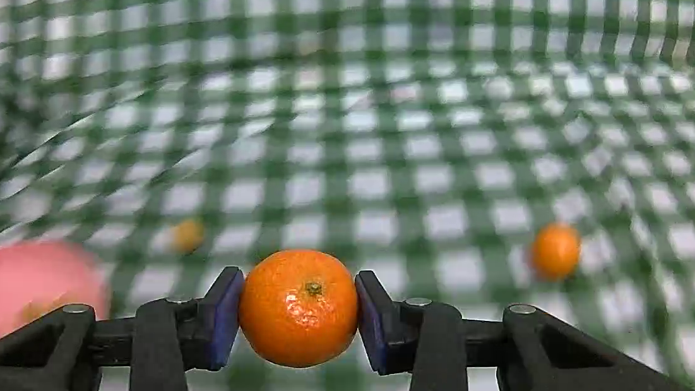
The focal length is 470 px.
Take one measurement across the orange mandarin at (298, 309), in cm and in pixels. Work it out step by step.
True size ≈ 3.4 cm
Opposite edges: (298, 249), (298, 368)
Apparent size = 368 - 249 = 119 px
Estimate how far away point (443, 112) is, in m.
0.543
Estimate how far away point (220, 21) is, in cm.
61.8
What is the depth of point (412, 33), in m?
0.627
